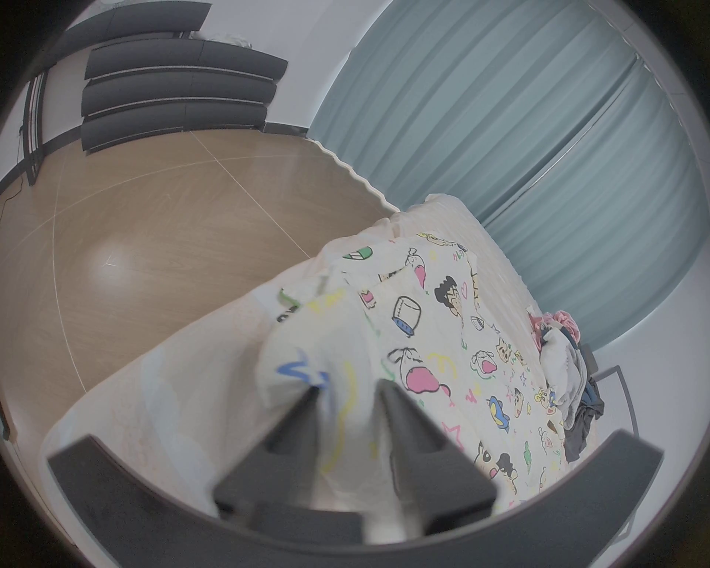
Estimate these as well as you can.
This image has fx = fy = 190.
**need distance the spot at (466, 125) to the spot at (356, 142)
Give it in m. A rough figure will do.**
0.86

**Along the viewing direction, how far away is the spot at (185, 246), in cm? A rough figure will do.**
47

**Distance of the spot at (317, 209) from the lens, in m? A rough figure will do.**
0.94

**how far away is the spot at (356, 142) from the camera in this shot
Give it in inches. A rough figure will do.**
54

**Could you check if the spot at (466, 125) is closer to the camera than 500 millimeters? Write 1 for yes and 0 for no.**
0

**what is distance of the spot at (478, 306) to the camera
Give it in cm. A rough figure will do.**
27

